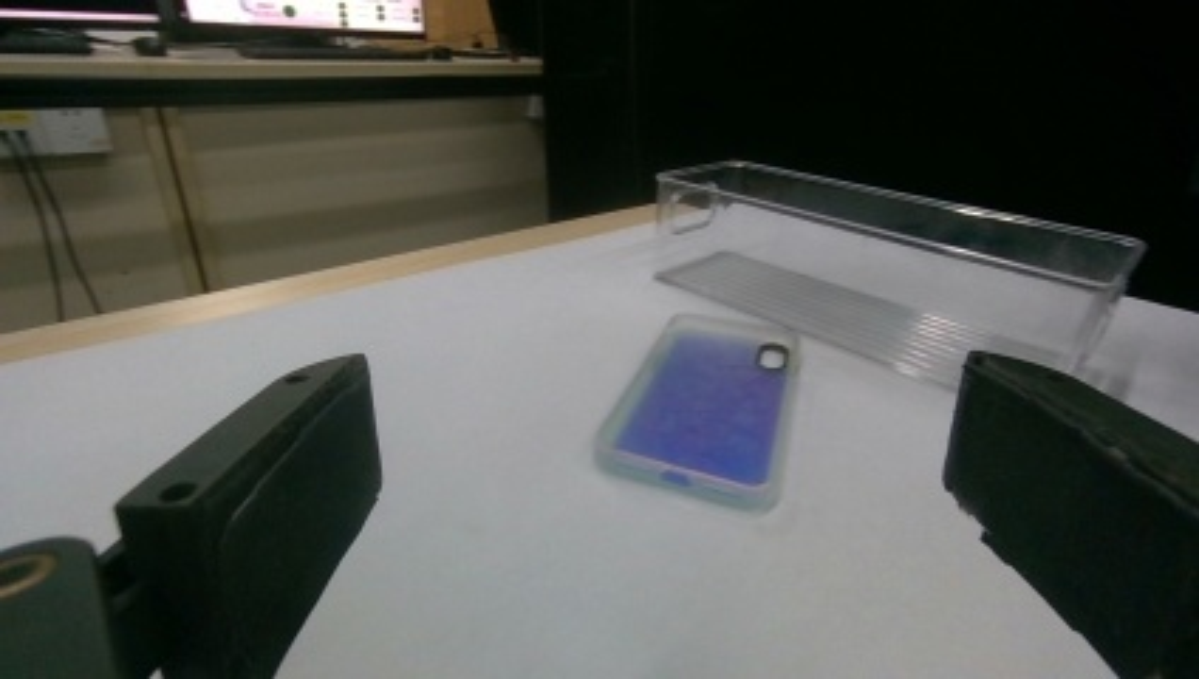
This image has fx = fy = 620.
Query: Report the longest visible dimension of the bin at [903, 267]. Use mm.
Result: 245mm
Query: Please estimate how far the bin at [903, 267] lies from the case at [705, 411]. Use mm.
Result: 137mm
